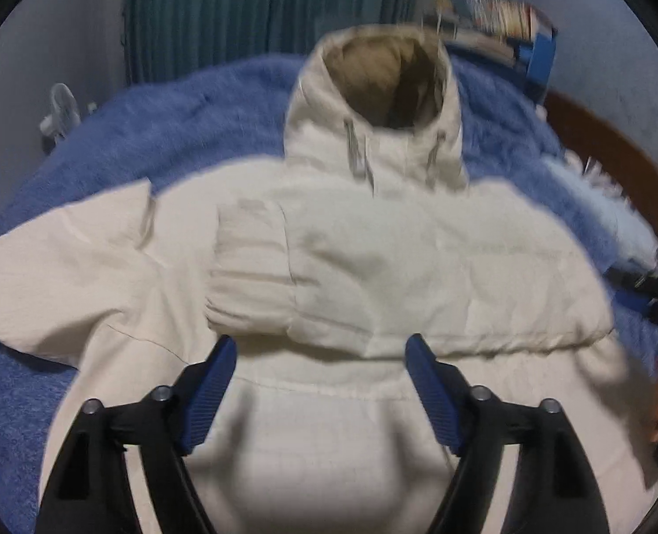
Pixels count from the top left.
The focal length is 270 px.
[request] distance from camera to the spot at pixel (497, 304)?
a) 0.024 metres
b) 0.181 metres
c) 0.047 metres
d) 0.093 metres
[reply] b) 0.181 metres
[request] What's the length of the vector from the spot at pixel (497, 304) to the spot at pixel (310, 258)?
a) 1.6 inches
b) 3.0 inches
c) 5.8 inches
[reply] c) 5.8 inches
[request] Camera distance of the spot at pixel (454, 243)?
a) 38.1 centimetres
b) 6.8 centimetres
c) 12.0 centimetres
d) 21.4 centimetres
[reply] d) 21.4 centimetres
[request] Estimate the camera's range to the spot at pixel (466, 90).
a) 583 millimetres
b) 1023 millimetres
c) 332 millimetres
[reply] a) 583 millimetres
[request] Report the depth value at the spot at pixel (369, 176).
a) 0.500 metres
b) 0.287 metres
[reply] b) 0.287 metres
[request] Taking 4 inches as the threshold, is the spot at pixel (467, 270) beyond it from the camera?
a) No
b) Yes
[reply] b) Yes
